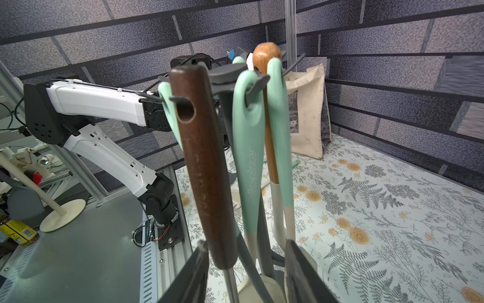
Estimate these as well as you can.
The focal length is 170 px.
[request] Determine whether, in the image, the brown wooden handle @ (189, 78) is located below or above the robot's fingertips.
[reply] above
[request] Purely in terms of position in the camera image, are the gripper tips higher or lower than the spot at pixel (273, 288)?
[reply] higher
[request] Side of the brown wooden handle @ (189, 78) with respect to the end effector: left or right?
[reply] left
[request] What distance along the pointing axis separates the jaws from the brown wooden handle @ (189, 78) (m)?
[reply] 0.014
